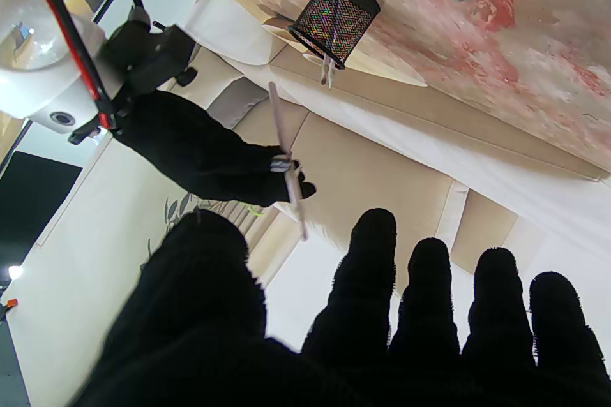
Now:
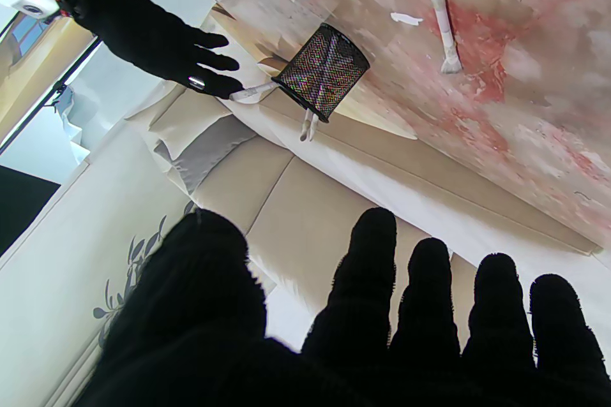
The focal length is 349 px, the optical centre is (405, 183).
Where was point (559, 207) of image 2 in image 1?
[568, 135]
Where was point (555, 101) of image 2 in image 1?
[562, 15]
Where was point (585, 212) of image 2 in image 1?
[593, 135]
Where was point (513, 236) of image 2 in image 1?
[525, 170]
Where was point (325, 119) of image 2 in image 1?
[341, 65]
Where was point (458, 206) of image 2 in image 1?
[471, 145]
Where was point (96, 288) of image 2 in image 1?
[138, 245]
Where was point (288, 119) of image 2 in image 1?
[300, 77]
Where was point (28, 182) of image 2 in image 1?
[51, 166]
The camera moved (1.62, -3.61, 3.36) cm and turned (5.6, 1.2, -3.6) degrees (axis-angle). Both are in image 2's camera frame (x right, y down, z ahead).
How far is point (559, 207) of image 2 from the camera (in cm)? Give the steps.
Match in image 1: (568, 135)
Lens distortion: small
With the camera's turn undone = (568, 135) rotated by (-5.6, -1.2, 3.6) degrees = (560, 180)
Shift in y = 180 - 207 = -27 px
Pixels from centre = 180 - 183 = -3 px
Depth = (focal length * move down - pixels from centre * move ahead) / shift = (349 * (-3.61) - (-3) * 3.36) / (-27) = (-1259.89 - (-10.08)) / (-27) = -1249.81 / (-27) = 46.3 cm
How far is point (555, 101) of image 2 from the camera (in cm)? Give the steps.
Match in image 1: (562, 15)
Lens distortion: small
With the camera's turn undone = (562, 15) rotated by (-5.6, -1.2, 3.6) degrees = (556, 66)
Shift in y = 66 - 101 = -35 px
Pixels from centre = 66 - 183 = -117 px
Depth = (focal length * move down - pixels from centre * move ahead) / shift = (349 * (-3.61) - (-117) * 3.36) / (-35) = (-1259.89 - (-393.12)) / (-35) = -866.77 / (-35) = 24.8 cm
